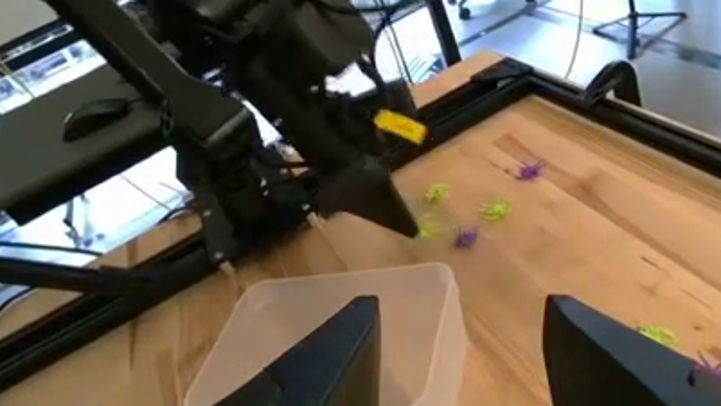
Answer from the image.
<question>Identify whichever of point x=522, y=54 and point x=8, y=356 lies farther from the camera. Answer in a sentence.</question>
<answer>Comparing point x=8, y=356 and point x=522, y=54, the more distant object is point x=522, y=54.</answer>
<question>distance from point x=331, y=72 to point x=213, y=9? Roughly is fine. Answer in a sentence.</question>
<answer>A straight line from point x=331, y=72 to point x=213, y=9 would be 10 cm long.</answer>
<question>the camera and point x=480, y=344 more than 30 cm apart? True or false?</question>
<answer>true</answer>
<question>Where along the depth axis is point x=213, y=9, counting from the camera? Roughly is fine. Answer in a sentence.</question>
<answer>The camera sees point x=213, y=9 at a depth of 45 cm.</answer>
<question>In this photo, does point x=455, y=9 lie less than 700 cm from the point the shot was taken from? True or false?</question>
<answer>true</answer>
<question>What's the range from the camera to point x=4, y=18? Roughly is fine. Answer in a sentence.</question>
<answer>Relative to the camera, point x=4, y=18 sits at a depth of 278 cm.</answer>
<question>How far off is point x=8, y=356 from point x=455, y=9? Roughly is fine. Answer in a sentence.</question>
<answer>Point x=455, y=9 and point x=8, y=356 are 335 cm apart.</answer>
